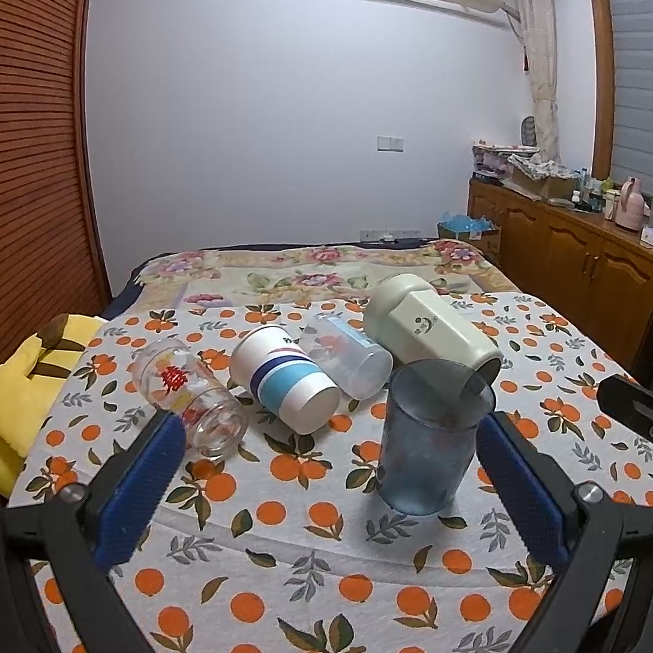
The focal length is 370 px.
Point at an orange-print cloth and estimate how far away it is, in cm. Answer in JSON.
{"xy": [273, 572], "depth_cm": 19.1}
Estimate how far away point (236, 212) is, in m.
2.171
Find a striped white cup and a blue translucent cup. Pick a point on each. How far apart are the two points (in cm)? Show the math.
Striped white cup: pixel (269, 363), depth: about 30.2 cm
Blue translucent cup: pixel (440, 401), depth: about 20.5 cm
Gap in the image plane: about 11.6 cm
Depth gap = 30.2 - 20.5 = 9.7 cm
Total distance = sqrt(gap in the image plane^2 + depth gap^2) = sqrt(11.6^2 + 9.7^2) = 15.1 cm
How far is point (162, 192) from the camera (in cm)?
201.5
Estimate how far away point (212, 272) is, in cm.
126.5
